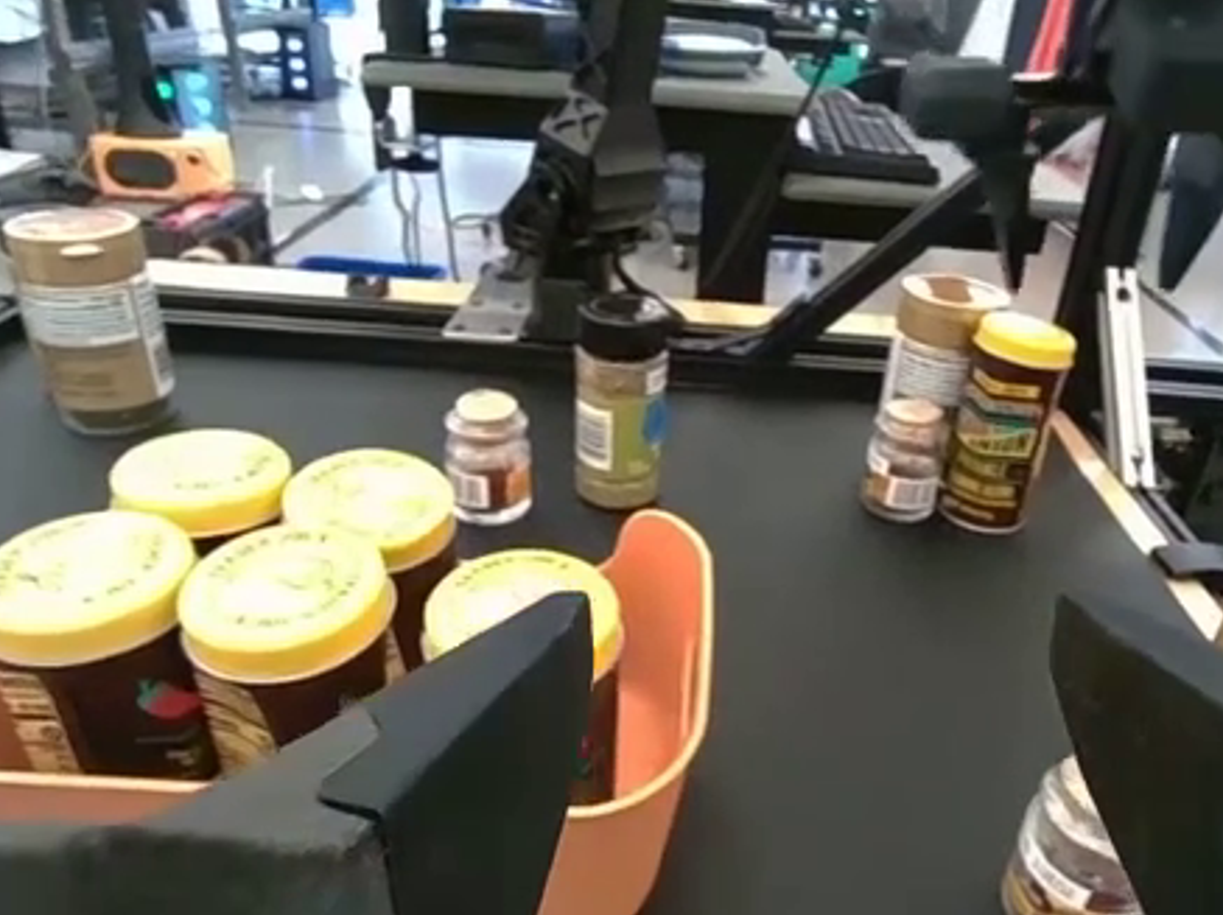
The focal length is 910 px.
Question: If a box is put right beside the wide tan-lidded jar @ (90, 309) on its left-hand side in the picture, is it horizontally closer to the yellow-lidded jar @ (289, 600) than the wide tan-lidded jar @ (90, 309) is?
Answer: no

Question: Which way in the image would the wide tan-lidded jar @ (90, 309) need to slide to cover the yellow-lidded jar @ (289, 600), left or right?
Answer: right

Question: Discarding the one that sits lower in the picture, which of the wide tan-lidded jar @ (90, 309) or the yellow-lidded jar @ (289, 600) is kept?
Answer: the wide tan-lidded jar

